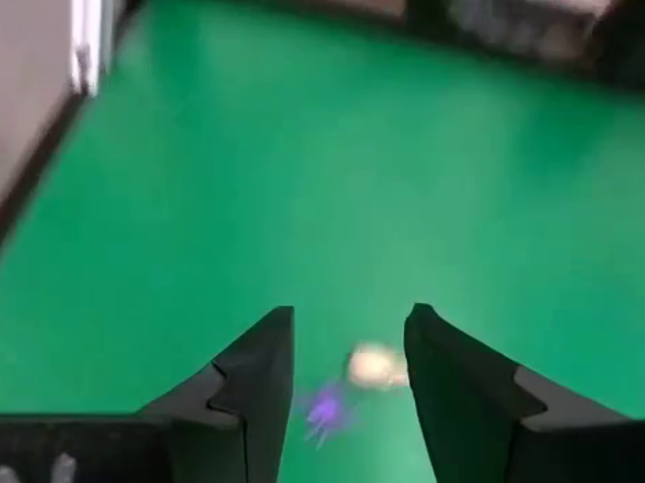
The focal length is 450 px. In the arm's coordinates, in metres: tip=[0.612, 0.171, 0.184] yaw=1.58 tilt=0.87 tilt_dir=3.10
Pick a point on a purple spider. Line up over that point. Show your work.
Purple spider: pixel (325, 411)
Going straight down, the gripper lands at: (310, 417)
Gap right in the image ≈ 0.008 m
Gap up in the image ≈ 0.003 m
Image right, in the arm's axes = (cos(yaw), sin(yaw)) = (cos(1.58), sin(1.58)) = (-0.009, 1.000)
Image up, in the arm's axes = (-sin(yaw), cos(yaw)) = (-1.000, -0.009)
Move = gap right * image right + gap up * image up = 0.008 * (-0.009, 1.000) + 0.003 * (-1.000, -0.009) = (-0.003, 0.008) m
Goal = tip + move = (0.612, 0.171) + (-0.003, 0.008) = (0.609, 0.179) m
Distance to move = sqrt((-0.003)^2 + 0.008^2) = 0.009 m
Lined up before moving (within 0.02 m)? 0.009 < 0.02, so yes
